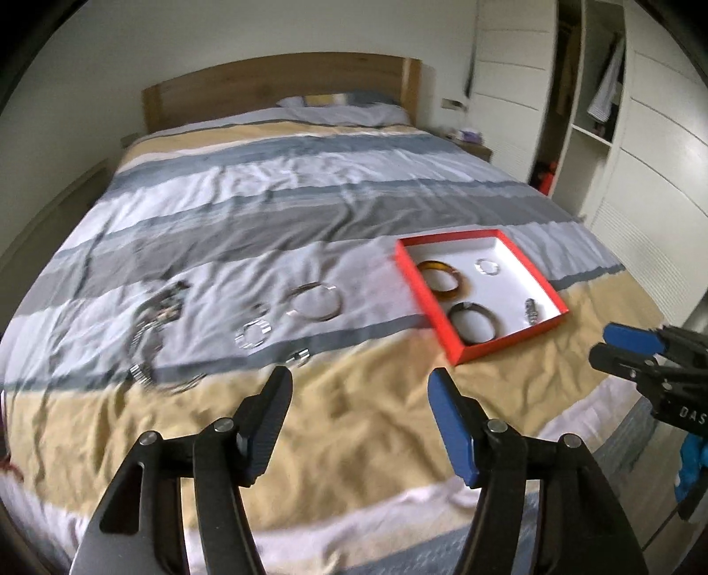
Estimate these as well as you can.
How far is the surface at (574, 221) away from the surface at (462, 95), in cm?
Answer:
171.4 centimeters
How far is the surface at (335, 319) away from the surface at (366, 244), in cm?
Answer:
16.9 centimeters
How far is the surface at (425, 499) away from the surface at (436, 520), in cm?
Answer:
2.4 centimeters
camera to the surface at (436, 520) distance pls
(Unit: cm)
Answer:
16.2 centimeters
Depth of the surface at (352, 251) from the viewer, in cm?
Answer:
43.4 centimeters
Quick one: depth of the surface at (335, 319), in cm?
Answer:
33.3 centimeters
